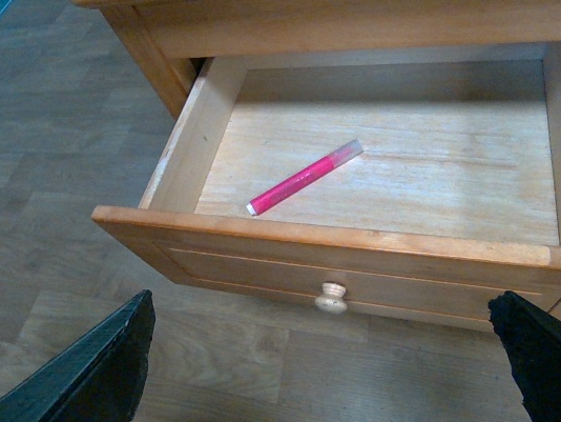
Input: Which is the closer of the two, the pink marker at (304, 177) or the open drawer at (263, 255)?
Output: The open drawer is closest.
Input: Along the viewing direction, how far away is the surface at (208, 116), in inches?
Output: Close to 17.3 inches.
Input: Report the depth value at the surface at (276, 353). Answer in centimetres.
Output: It's roughly 64.4 centimetres from the lens.
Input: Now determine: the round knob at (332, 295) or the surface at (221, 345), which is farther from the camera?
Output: The surface at (221, 345).
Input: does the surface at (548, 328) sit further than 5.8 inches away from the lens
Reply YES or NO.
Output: NO
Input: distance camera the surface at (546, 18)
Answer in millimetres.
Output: I'd say 276 millimetres.
